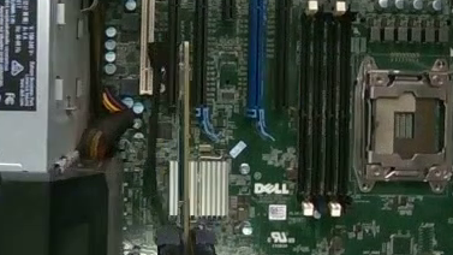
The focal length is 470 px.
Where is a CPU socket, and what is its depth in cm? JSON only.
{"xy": [404, 107], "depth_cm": 35.8}
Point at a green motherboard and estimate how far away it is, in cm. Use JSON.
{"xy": [310, 17], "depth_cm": 35.7}
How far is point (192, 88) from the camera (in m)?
0.358
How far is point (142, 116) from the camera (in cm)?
36.0
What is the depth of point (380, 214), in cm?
36.1
